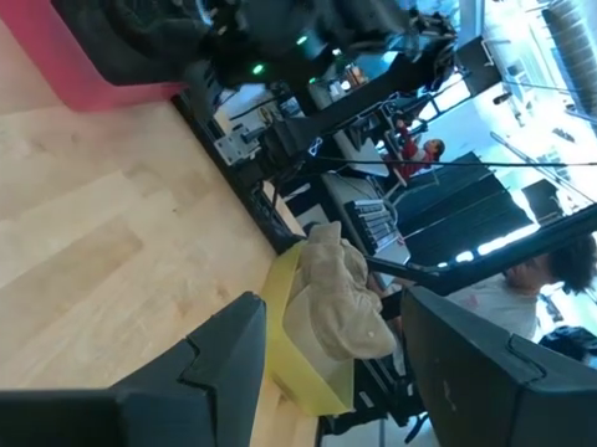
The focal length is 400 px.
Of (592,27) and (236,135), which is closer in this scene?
(236,135)

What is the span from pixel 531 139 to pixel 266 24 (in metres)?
5.43

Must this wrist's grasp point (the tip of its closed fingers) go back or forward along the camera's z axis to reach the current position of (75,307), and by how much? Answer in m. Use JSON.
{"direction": "forward", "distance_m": 0.256}

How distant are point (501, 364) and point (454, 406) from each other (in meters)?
0.02

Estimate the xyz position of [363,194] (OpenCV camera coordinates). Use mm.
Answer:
(200, -90, 1247)

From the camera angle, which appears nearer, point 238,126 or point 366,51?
point 366,51

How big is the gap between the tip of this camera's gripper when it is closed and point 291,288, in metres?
0.53

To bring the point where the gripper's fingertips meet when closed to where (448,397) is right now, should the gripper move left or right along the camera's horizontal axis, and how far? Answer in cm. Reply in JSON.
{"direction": "right", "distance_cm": 2.2}

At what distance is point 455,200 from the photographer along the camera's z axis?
201.41 inches

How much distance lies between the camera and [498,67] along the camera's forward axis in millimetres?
4945

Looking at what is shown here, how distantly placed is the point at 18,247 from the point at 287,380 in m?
0.38

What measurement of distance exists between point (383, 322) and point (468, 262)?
20.2 cm

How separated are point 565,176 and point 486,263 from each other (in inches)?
194.66

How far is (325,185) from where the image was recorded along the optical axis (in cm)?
110.5

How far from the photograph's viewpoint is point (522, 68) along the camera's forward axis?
15.881ft

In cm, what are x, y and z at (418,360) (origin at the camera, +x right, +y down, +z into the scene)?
(2.8, 3.2, 9.4)

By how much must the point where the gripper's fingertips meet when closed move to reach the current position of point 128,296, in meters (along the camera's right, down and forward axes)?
(-0.190, 0.057, 0.316)

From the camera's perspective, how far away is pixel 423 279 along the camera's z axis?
0.75m

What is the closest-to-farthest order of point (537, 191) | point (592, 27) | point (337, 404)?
point (337, 404) < point (592, 27) < point (537, 191)

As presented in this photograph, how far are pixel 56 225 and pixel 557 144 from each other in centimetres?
546.6

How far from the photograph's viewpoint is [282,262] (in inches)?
28.24

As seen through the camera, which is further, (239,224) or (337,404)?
(239,224)

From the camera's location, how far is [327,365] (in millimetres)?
603

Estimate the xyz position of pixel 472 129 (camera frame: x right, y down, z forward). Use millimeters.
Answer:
(2143, -1160, 5003)

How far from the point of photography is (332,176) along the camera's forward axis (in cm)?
114.9

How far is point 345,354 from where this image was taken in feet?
2.02

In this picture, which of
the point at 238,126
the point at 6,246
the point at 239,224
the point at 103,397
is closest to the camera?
the point at 103,397
